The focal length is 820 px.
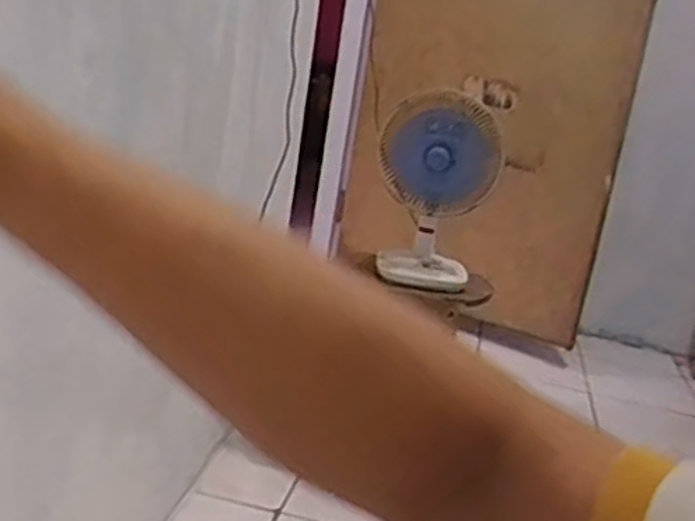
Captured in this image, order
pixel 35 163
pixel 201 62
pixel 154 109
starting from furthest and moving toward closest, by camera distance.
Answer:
pixel 201 62
pixel 154 109
pixel 35 163

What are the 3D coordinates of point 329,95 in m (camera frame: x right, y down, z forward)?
(-0.057, -0.531, 2.637)

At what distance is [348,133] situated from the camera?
2598 mm

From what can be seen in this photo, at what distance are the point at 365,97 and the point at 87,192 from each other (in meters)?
2.281

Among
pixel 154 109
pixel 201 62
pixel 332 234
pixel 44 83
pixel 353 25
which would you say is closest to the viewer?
pixel 44 83

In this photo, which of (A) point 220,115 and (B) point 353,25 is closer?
(A) point 220,115

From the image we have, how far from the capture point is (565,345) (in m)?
2.392

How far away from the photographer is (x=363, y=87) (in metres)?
2.493

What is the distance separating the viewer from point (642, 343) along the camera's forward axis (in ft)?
8.283

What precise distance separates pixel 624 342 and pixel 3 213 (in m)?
2.435

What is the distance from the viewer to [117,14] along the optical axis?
32.86 inches

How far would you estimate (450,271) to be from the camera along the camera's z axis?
1471mm

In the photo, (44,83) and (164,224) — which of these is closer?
(164,224)

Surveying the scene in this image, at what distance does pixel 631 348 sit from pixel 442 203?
129.3 centimetres

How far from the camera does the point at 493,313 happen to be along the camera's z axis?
2.323m

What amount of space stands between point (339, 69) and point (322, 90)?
5.14 inches

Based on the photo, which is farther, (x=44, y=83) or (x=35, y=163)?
(x=44, y=83)

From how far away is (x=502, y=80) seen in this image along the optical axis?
2261 mm

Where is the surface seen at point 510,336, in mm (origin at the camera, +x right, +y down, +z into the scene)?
(480, 225, 2419)

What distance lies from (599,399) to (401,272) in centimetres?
93.7

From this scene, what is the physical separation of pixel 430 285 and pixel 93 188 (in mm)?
1193

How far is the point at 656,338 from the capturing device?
2471 mm

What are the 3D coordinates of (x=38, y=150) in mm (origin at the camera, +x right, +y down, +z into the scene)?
(-106, -38, 278)
